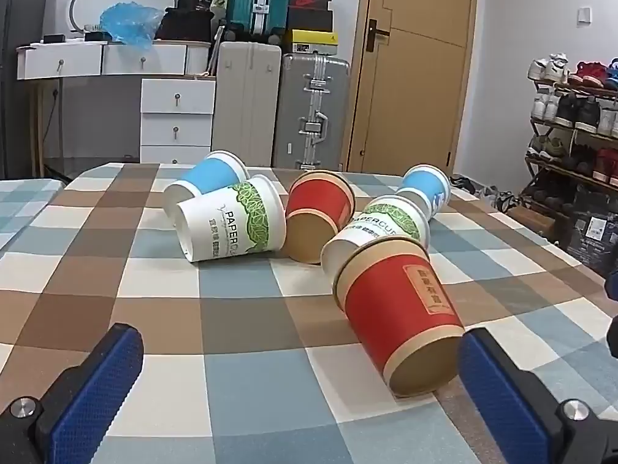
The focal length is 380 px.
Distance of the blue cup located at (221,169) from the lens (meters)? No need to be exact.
0.41 meters
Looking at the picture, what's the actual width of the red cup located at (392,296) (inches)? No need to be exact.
2 inches
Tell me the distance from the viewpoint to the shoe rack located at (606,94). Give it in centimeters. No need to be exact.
122 centimeters
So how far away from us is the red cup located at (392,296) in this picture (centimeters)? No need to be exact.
21 centimeters
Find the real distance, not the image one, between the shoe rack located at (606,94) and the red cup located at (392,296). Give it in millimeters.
1801 millimeters
